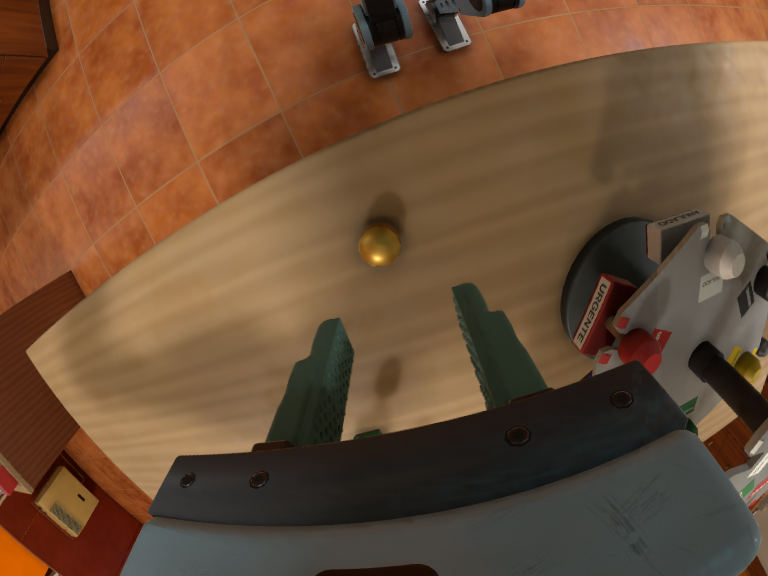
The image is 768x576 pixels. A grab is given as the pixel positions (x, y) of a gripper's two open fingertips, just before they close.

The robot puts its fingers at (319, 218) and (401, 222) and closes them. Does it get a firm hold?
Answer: No

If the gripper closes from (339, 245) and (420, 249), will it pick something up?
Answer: Yes

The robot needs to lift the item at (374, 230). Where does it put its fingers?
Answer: [[345, 240], [414, 245]]

